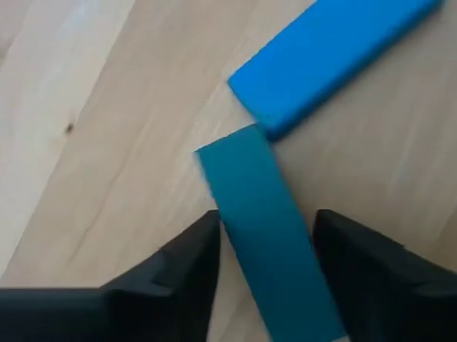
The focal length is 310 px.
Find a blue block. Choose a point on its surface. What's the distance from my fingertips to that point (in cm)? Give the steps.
Where the fingertips would meet: at (267, 228), depth: about 11.0 cm
Blue block: at (262, 219), depth: about 9.4 cm
Forward = object depth - fingertip depth = 9.4 - 11.0 = -1.6 cm
Right of the fingertips: about -0.3 cm
Down from the fingertips: about -0.5 cm
Total distance = sqrt(forward^2 + right^2 + down^2) = sqrt((-1.6)^2 + (-0.3)^2 + (-0.5)^2) = 1.7 cm
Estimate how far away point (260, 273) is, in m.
0.095
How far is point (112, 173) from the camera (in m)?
0.115
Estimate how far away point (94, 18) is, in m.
0.117
